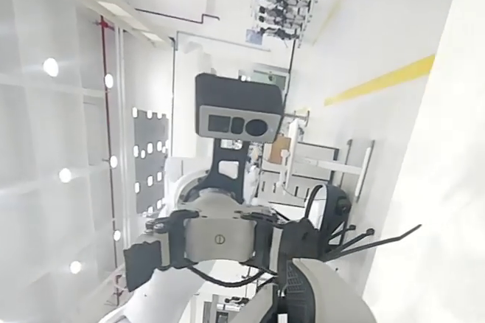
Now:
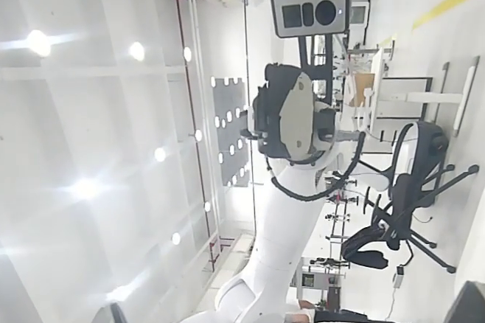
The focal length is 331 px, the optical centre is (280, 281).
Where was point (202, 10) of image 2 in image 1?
[129, 44]
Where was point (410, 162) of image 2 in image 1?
[319, 219]
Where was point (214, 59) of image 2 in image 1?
[138, 91]
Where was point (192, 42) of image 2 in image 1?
[115, 70]
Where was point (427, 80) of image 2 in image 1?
[335, 150]
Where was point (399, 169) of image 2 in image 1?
[310, 224]
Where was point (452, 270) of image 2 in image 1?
hidden
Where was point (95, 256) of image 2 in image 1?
out of view
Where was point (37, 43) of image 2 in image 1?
out of view
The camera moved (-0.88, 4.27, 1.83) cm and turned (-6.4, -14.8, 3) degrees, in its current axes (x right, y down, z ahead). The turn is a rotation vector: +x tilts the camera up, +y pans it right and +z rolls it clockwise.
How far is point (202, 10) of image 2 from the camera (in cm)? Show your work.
Same point in image 1: (129, 44)
Lens distortion: small
With the camera's turn undone = (129, 44) rotated by (6.4, 14.8, -3) degrees = (202, 14)
Disparity in y = 14 - 10 = 4 px, too small to triangulate
Depth by eye ~ 553.8 cm
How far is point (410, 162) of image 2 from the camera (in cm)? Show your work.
Same point in image 1: (319, 219)
Lens distortion: small
With the camera's turn undone = (319, 219) rotated by (6.4, 14.8, -3) degrees = (408, 169)
Disparity in y = 169 - 162 = 7 px, too small to triangulate
Depth by eye ~ 265.7 cm
